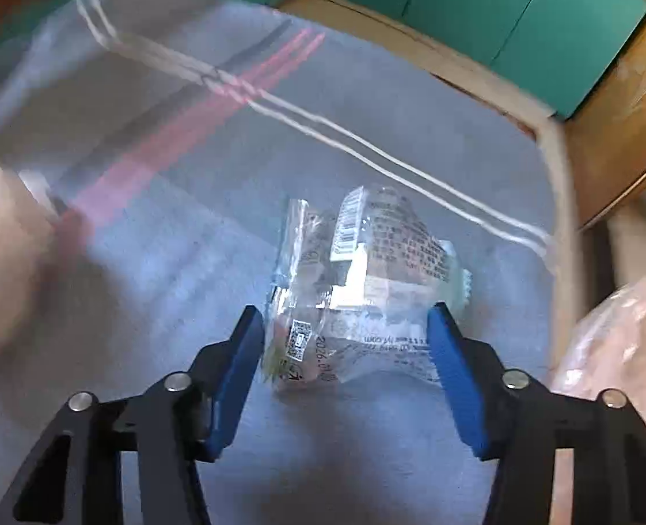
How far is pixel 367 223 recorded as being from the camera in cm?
12.1

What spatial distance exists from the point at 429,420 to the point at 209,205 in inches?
5.19

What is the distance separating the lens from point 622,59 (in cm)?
82.2

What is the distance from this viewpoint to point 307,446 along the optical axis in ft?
0.38

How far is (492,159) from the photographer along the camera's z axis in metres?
0.21

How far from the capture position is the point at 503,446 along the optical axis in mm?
63

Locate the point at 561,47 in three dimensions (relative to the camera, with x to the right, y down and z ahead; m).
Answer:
(0.915, -0.805, 0.943)

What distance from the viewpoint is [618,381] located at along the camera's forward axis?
0.10 metres

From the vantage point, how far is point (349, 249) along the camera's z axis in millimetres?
118

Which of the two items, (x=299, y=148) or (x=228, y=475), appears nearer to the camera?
(x=228, y=475)

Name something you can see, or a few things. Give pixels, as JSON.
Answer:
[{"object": "clear wrapper", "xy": [365, 287]}]

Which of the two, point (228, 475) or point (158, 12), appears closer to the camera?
point (228, 475)

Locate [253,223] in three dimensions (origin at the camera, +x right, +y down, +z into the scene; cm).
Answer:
(-3.1, -1.7, 15.6)

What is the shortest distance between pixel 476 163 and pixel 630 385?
162 millimetres

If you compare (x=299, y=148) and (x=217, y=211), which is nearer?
(x=217, y=211)

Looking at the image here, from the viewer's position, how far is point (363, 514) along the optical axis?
0.10 metres

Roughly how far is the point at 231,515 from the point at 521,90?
1.60 metres

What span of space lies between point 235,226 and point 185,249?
25mm
